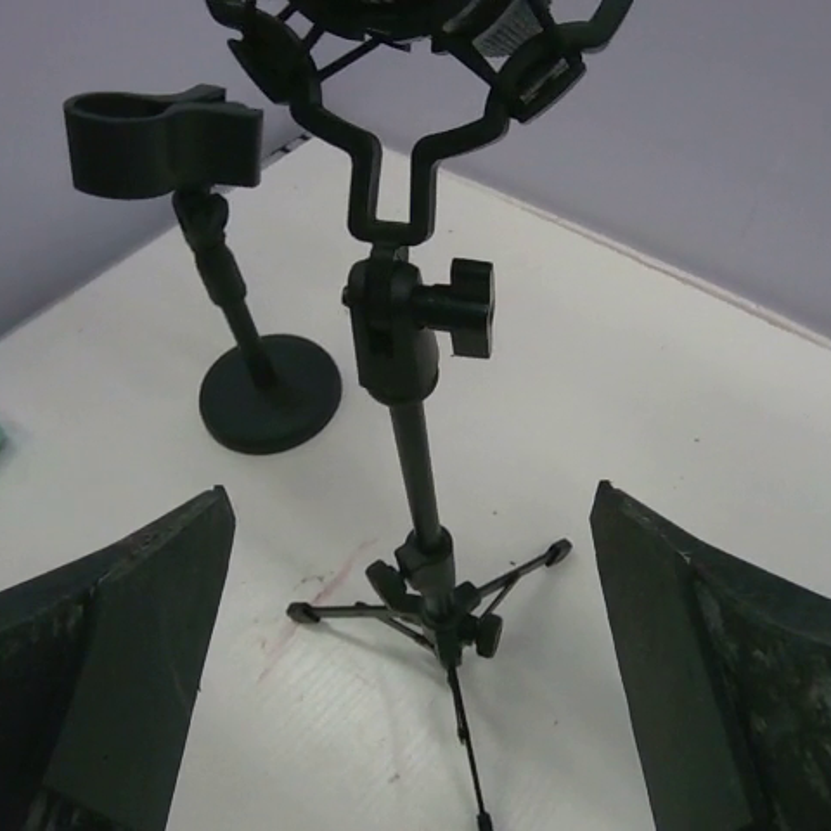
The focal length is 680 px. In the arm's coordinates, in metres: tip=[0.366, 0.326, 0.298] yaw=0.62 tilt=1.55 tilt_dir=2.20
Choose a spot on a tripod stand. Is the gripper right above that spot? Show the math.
Tripod stand: pixel (397, 312)
Where the gripper would land: (457, 778)
Error right in the picture ≈ -0.002 m
Error up in the picture ≈ 0.042 m
Picture right, in the arm's axes = (cos(yaw), sin(yaw)) = (cos(0.62), sin(0.62)) = (0.814, 0.581)
Picture up, in the arm's axes = (-sin(yaw), cos(yaw)) = (-0.581, 0.814)
Move = error right × picture right + error up × picture up = -0.002 × (0.814, 0.581) + 0.042 × (-0.581, 0.814) = (-0.026, 0.033) m
New position = tip + move = (0.366, 0.326) + (-0.026, 0.033) = (0.340, 0.359) m
Length of the move = √((-0.026)² + 0.033²) = 0.042 m
Lined up (within 0.02 m)? 0.042 ≥ 0.02, so no
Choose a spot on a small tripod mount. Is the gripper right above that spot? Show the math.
Small tripod mount: pixel (270, 393)
Where the gripper would land: (457, 778)
Error right in the picture ≈ -0.135 m
Error up in the picture ≈ 0.260 m
Picture right, in the arm's axes = (cos(yaw), sin(yaw)) = (cos(0.62), sin(0.62)) = (0.814, 0.581)
Picture up, in the arm's axes = (-sin(yaw), cos(yaw)) = (-0.581, 0.814)
Move = error right × picture right + error up × picture up = -0.135 × (0.814, 0.581) + 0.260 × (-0.581, 0.814) = (-0.261, 0.133) m
New position = tip + move = (0.366, 0.326) + (-0.261, 0.133) = (0.105, 0.459) m
Length of the move = √((-0.261)² + 0.133²) = 0.293 m
Lined up (within 0.02 m)? 0.293 ≥ 0.02, so no
